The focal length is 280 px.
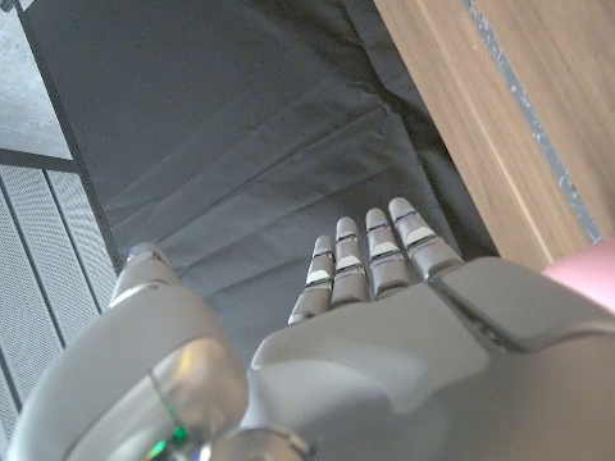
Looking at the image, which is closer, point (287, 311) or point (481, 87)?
point (481, 87)

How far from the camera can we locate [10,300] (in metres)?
1.075

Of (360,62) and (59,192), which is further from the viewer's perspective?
(59,192)

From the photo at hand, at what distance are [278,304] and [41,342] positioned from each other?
1162 mm

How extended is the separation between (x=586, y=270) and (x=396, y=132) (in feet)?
1.456

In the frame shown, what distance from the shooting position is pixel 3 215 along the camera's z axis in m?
1.148

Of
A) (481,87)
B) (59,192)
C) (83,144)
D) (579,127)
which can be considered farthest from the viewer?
(59,192)

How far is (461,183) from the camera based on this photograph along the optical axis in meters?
0.528

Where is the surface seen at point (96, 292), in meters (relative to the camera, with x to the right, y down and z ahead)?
(-1.051, 0.285, 1.378)

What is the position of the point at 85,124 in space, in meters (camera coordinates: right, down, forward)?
(-0.605, -0.263, 0.761)

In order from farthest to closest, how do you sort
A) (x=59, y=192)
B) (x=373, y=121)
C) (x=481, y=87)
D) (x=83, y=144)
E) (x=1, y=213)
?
(x=59, y=192) → (x=1, y=213) → (x=83, y=144) → (x=373, y=121) → (x=481, y=87)

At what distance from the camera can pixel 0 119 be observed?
1.132 m

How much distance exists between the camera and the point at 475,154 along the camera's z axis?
0.420 meters

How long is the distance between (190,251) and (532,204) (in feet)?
2.112

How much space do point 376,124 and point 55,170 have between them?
5.395ft

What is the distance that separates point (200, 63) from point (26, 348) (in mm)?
1225

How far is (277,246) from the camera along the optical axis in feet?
2.023

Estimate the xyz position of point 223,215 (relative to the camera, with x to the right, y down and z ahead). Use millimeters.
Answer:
(-193, -31, 648)

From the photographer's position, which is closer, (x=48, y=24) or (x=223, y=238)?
(x=223, y=238)

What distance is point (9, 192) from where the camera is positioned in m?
1.195

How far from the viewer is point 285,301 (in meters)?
0.622

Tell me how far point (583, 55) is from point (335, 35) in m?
0.470

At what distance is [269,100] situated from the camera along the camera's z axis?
0.607 metres
